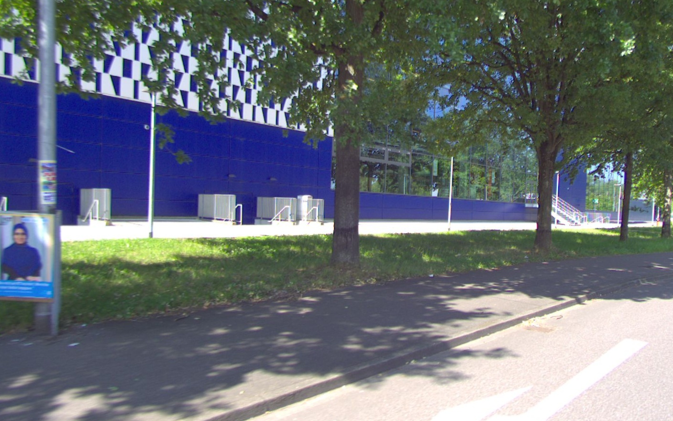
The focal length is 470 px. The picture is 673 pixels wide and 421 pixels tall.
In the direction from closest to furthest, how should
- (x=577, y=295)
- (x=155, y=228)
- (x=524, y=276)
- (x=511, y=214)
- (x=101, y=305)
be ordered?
(x=101, y=305) < (x=577, y=295) < (x=524, y=276) < (x=155, y=228) < (x=511, y=214)

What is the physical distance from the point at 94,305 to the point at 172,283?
162 centimetres

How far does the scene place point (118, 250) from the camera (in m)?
11.3

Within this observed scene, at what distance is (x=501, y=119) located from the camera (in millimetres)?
18375

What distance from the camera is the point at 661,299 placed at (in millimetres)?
8638

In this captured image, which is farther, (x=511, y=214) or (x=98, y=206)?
(x=511, y=214)

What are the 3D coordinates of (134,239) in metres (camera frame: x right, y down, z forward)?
(-5.25, 0.73, 12.78)

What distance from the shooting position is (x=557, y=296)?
8.30 metres

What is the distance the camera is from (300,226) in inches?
858

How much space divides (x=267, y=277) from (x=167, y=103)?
3.26 m

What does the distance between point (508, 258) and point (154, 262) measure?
10041 mm

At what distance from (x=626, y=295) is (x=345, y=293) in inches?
227

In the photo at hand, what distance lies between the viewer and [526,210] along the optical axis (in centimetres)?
4604

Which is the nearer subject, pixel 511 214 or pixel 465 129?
pixel 465 129

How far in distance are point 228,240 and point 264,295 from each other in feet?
22.3

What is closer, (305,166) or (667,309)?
(667,309)

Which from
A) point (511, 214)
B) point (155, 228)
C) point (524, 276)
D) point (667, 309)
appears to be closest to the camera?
point (667, 309)

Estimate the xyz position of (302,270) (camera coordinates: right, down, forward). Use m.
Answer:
(-0.66, 1.14, 9.46)

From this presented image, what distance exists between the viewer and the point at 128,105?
2036 centimetres

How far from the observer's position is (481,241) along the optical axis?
1957cm

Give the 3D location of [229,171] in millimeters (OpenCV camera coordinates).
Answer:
(-5174, -1804, 23573)

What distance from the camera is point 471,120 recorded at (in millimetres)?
19281

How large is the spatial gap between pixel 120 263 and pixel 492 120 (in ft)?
48.0
